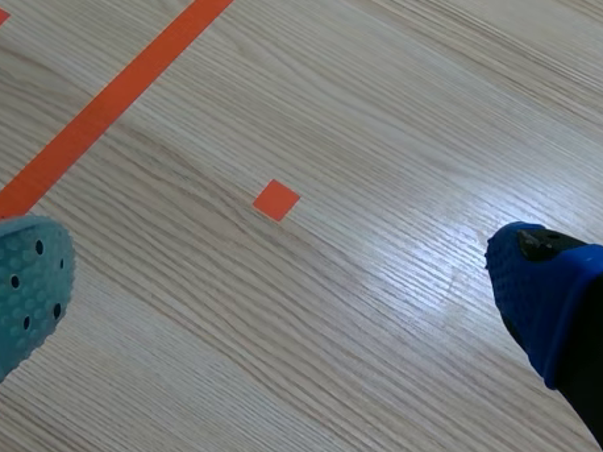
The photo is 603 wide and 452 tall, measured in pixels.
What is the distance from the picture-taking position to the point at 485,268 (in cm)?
29.0

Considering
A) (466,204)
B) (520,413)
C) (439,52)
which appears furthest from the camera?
(439,52)

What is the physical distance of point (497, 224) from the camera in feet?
0.988

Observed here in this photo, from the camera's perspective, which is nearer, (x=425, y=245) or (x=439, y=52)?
(x=425, y=245)

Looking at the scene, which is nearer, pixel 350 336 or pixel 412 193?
pixel 350 336

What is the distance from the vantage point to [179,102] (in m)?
0.317

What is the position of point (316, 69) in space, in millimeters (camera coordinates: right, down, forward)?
(10, -101, 333)

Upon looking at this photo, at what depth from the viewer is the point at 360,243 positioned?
291mm

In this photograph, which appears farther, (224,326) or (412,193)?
(412,193)

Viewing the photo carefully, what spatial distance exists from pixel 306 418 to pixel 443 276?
0.107 metres

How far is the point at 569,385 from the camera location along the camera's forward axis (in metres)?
0.091

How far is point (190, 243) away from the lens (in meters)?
0.285

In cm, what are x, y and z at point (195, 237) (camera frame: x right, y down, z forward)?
(-5.8, 0.7, 28.6)

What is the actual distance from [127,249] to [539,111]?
10.69 inches

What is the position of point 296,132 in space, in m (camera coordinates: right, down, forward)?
(-0.003, -0.057, 0.315)

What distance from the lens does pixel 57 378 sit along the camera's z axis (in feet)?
0.837

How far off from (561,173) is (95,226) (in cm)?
28.0

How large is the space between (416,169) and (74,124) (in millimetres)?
204

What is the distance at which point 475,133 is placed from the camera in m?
0.323

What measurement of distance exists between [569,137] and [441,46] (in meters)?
0.105

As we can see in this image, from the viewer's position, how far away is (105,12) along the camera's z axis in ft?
1.108

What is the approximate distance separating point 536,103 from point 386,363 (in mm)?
202

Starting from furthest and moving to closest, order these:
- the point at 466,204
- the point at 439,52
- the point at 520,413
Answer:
the point at 439,52 → the point at 466,204 → the point at 520,413
